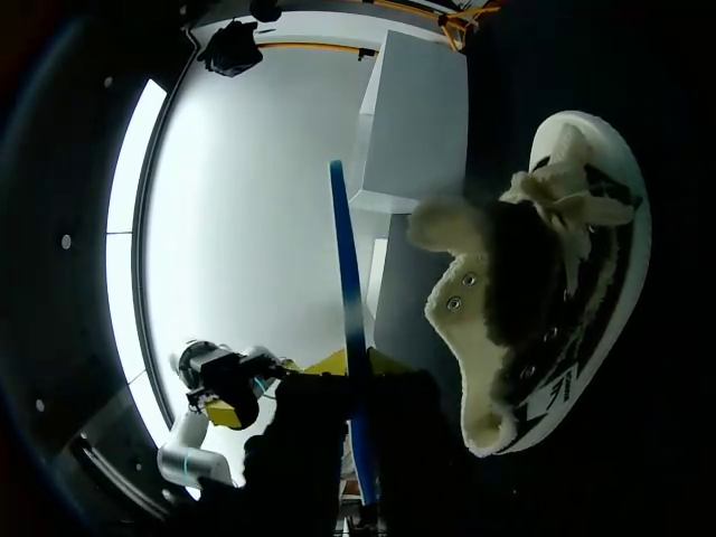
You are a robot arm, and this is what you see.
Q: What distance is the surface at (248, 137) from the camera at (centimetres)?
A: 128.9cm.
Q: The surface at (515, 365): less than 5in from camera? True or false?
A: True.
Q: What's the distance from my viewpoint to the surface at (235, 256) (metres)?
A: 1.406m.
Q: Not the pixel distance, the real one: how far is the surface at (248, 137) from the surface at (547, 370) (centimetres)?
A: 174.0cm.
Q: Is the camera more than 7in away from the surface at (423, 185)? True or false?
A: True.
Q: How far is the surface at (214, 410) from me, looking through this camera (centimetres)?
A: 15.7cm.
